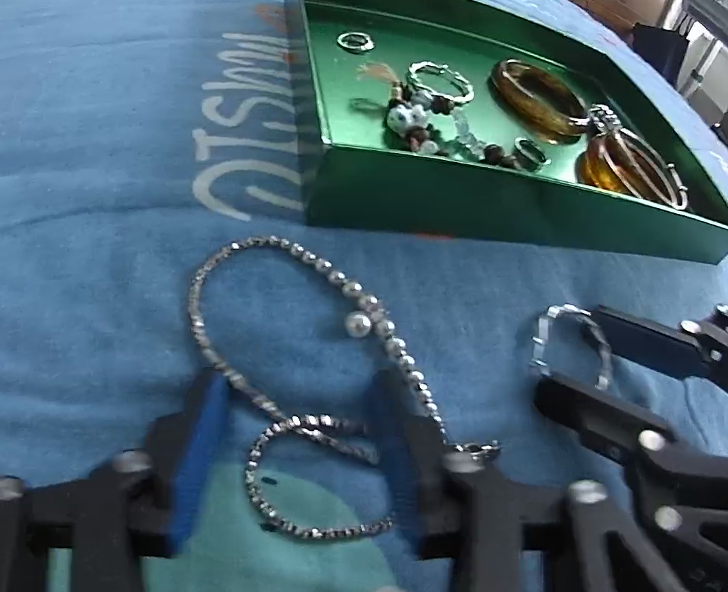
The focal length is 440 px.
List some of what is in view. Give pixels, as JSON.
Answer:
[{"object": "bangle", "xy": [562, 341]}, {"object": "silver beaded necklace", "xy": [304, 355]}]

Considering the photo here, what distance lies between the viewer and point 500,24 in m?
0.290

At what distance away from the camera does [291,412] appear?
0.379 ft

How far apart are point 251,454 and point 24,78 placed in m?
0.214

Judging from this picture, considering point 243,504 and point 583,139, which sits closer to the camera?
point 243,504

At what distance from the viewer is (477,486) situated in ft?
0.243

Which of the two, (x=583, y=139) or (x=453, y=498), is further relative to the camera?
(x=583, y=139)

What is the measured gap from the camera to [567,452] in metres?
0.134

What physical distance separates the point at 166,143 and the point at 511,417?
161 millimetres

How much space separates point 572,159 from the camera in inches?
9.12

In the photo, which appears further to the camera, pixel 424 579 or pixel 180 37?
pixel 180 37

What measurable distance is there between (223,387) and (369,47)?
21.3cm

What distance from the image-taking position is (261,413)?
4.43 inches

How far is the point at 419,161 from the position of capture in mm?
131

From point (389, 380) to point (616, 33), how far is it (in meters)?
2.025

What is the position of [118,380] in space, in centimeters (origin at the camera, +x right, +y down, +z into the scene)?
(-6.6, 2.4, 10.4)

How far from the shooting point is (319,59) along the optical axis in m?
0.213

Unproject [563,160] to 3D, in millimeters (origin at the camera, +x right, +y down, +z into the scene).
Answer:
(119, -76, 227)
